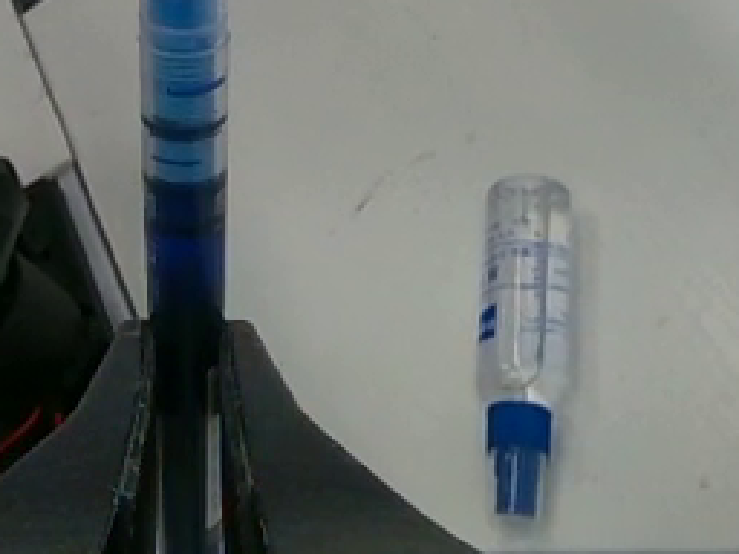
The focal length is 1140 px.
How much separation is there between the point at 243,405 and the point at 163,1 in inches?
1.65

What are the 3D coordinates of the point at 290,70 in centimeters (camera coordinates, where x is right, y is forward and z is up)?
(-3.9, 55.6, 10.2)

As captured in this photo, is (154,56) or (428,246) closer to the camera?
(154,56)

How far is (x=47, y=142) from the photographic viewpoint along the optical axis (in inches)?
23.13

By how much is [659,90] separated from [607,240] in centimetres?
7.0

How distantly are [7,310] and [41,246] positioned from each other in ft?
0.250

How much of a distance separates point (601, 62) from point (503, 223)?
98 mm

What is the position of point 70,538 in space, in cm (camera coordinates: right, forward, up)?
(-2.2, 8.2, -1.9)

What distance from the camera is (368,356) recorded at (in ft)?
1.538

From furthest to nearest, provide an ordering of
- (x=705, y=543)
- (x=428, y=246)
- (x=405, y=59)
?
(x=405, y=59)
(x=428, y=246)
(x=705, y=543)

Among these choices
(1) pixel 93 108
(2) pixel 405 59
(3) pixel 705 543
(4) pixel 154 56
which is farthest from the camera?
(1) pixel 93 108

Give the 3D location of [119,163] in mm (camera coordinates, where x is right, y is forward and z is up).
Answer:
(-128, 570, 58)

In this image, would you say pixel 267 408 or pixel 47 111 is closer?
pixel 267 408

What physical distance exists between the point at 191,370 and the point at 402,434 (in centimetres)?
31.4

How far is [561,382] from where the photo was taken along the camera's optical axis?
0.421 meters

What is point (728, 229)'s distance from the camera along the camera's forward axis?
0.439m

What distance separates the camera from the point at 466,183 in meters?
0.489

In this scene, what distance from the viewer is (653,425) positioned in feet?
1.368

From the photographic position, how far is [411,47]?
1.747 ft

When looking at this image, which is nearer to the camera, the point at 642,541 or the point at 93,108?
the point at 642,541

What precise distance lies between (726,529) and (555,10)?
0.235 m

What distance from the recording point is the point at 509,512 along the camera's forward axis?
402 mm

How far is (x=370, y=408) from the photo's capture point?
0.458 m
